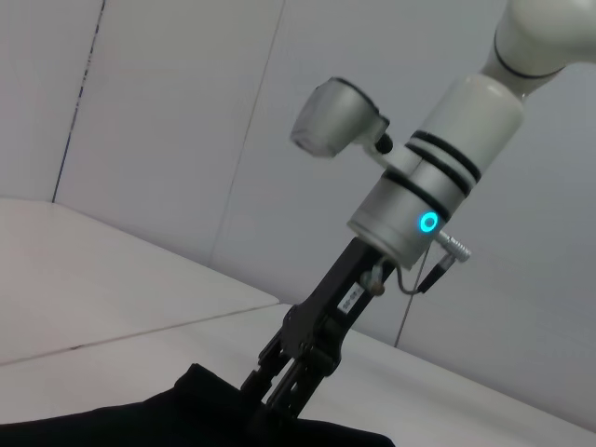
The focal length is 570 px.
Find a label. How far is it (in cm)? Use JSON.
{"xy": [352, 295], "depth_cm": 42.2}
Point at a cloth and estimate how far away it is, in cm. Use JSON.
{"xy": [203, 412], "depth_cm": 43.4}
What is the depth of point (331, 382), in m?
0.66
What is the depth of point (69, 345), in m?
0.55
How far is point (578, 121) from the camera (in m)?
0.82
